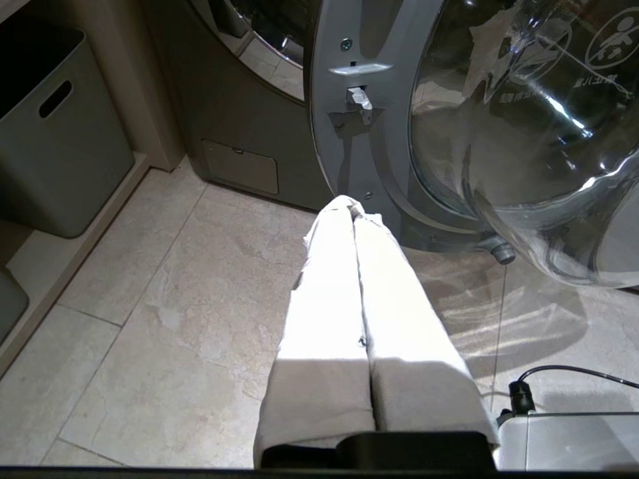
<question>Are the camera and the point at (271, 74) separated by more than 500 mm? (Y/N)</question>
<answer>Y</answer>
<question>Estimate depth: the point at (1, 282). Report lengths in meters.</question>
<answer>Roughly 0.733 m from the viewpoint.</answer>
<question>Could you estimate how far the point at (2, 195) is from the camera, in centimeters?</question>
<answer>I'd say 77.4 cm.</answer>
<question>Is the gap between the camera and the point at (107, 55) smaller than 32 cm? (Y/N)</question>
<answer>N</answer>
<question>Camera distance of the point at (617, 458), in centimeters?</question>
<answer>Looks like 49.6 cm.</answer>
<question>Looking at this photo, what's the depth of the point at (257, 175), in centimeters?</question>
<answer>93.0 cm.</answer>
